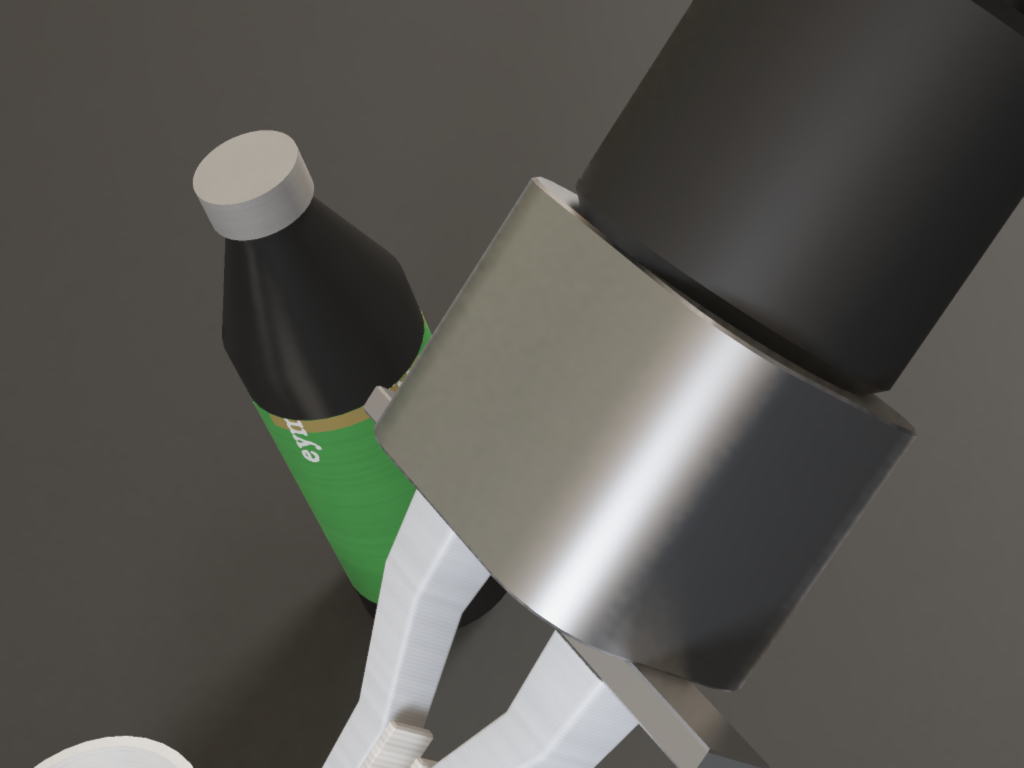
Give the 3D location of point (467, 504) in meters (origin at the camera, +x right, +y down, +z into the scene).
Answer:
(-0.007, 0.020, 0.315)

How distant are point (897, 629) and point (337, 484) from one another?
0.172m

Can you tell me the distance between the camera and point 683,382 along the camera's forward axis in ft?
0.962

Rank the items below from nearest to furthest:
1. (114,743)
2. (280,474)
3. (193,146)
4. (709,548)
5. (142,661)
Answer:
(709,548) < (114,743) < (142,661) < (280,474) < (193,146)

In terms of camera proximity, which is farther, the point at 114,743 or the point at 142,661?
the point at 142,661

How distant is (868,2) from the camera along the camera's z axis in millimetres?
290

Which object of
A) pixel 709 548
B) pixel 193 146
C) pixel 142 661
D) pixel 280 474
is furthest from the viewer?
pixel 193 146

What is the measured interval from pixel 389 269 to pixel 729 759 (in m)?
0.276

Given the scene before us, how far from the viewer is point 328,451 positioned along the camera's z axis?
558mm

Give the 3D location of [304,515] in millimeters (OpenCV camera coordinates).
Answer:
(-73, 46, 674)

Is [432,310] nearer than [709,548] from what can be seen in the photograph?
No

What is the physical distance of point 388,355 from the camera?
21.40 inches

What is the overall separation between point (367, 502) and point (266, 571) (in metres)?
0.100

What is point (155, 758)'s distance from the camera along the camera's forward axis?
1.672 ft

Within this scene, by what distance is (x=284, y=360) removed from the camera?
0.535 m

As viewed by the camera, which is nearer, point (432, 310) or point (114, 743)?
point (114, 743)

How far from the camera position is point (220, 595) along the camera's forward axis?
25.94 inches

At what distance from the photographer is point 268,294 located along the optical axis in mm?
528

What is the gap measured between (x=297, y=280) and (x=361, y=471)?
0.223 ft

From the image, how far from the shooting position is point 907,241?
299mm

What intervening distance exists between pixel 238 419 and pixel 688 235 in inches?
17.29

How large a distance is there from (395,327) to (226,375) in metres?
0.208

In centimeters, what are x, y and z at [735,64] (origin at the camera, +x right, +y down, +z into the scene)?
(3.5, -5.0, 30.0)
